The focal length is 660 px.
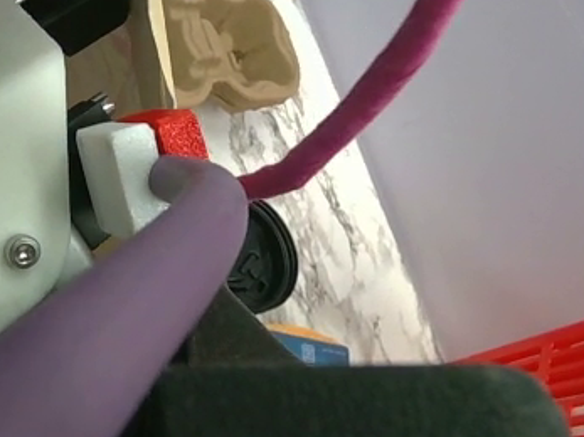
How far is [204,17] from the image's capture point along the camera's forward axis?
0.52m

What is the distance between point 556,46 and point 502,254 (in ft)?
0.65

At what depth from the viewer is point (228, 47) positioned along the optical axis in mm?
561

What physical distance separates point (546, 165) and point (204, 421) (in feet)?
2.08

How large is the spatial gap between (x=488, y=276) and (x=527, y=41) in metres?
0.23

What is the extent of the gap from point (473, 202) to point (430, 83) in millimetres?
124

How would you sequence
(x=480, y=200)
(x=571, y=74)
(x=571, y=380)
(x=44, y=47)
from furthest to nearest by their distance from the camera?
(x=480, y=200) → (x=571, y=74) → (x=571, y=380) → (x=44, y=47)

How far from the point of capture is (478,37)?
62.7 cm

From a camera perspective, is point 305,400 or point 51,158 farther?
point 51,158

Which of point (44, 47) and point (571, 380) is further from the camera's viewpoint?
point (571, 380)

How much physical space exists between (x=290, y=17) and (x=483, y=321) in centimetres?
36.6

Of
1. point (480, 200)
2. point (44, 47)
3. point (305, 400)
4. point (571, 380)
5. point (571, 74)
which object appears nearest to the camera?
point (305, 400)

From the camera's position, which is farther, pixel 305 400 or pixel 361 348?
pixel 361 348

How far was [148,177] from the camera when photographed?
4.29 inches

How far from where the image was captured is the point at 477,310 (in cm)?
69.1

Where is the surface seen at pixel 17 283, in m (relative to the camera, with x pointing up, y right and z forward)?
(-0.011, -0.046, 0.108)

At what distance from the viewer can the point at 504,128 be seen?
0.63m

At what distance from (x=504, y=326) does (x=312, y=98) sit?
29.2cm

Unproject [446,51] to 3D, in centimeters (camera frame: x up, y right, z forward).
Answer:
(16.2, 14.7, 64.7)

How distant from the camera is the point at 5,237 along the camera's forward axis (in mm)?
106

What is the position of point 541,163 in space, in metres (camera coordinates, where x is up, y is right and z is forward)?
(0.051, 0.222, 0.623)

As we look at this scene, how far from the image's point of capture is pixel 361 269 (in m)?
0.65

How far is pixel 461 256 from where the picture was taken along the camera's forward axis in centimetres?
68.7
